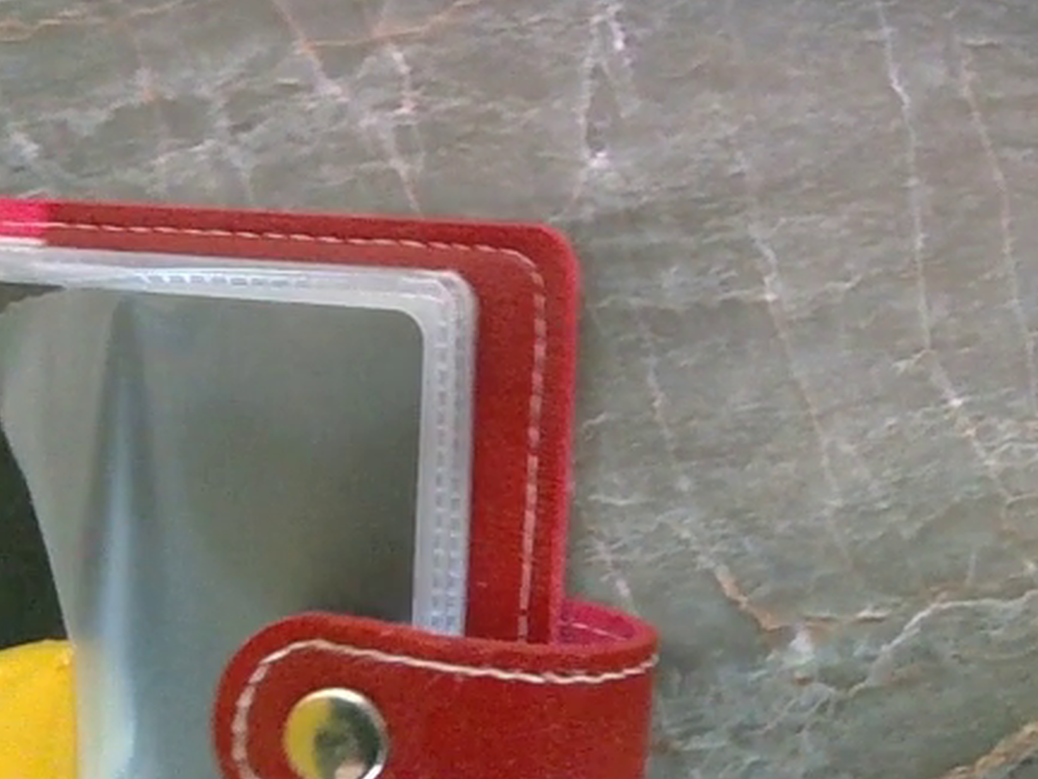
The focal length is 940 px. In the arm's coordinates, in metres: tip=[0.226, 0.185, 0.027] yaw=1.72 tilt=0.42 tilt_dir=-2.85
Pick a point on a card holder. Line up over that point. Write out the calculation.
Card holder: pixel (514, 720)
Where the gripper would land: (588, 692)
Gap right in the image ≈ -0.007 m
Gap up in the image ≈ -0.001 m
Image right, in the arm's axes = (cos(yaw), sin(yaw)) = (cos(1.72), sin(1.72)) = (-0.149, 0.989)
Image up, in the arm's axes = (-sin(yaw), cos(yaw)) = (-0.989, -0.149)
Move = gap right × image right + gap up × image up = -0.007 × (-0.149, 0.989) + (-0.001) × (-0.989, -0.149) = (0.002, -0.007) m
Goal = tip + move = (0.226, 0.185) + (0.002, -0.007) = (0.228, 0.178) m
Distance to move = √(0.002² + (-0.007)²) = 0.007 m
Lined up to begin with (within 0.02 m)? 0.007 < 0.02, so yes
